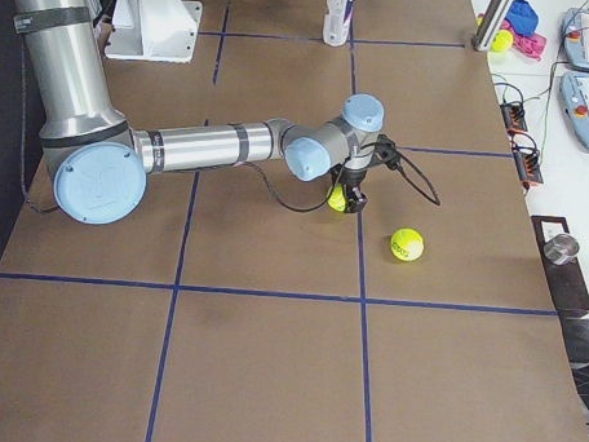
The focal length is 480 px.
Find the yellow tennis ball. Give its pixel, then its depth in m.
(407, 243), 1.018 m
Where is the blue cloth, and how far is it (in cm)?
(521, 14), 168.1 cm
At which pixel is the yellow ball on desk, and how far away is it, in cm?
(504, 40), 154.8 cm
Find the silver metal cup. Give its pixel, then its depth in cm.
(561, 248), 108.8 cm
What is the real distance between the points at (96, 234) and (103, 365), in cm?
28.7
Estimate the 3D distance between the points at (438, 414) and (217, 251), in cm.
53.7
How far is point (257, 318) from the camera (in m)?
0.987
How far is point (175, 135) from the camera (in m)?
0.843
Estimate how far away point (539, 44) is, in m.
1.585
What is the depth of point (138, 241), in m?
1.086
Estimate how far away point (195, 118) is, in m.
1.295
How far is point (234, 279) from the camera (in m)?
1.032
